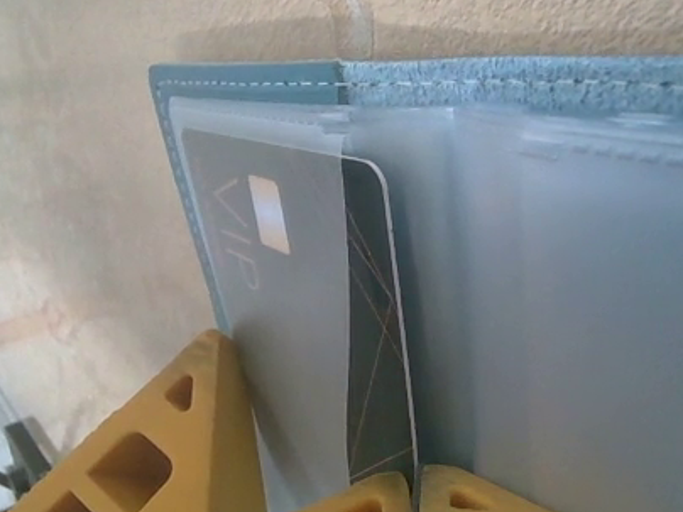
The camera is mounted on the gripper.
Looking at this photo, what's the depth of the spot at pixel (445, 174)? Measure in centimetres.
approx. 7.4 cm
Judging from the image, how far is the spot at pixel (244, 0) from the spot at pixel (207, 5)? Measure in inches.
approx. 0.5 in
